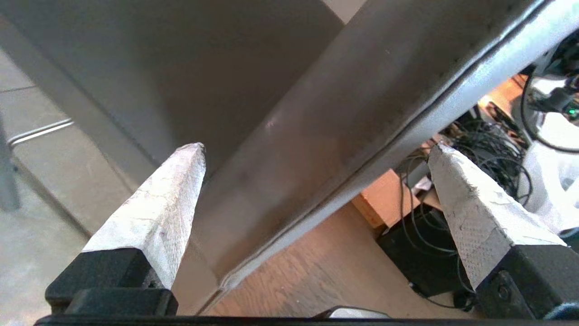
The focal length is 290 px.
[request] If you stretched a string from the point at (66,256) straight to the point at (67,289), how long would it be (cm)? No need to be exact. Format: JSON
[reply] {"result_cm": 70}
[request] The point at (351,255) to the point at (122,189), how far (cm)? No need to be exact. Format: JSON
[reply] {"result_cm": 72}
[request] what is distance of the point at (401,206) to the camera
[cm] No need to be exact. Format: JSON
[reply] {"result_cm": 90}
